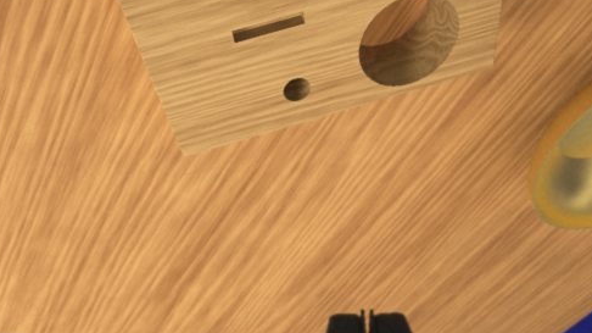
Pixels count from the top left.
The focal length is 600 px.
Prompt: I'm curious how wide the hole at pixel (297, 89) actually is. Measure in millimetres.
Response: 14 mm

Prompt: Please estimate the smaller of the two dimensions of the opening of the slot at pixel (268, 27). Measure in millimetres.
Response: 6 mm

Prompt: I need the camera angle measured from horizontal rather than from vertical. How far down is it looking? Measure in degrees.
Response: 43 deg

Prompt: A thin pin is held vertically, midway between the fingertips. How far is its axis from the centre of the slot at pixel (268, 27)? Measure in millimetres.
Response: 42 mm

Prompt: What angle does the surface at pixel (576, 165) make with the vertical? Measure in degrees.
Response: 65 deg

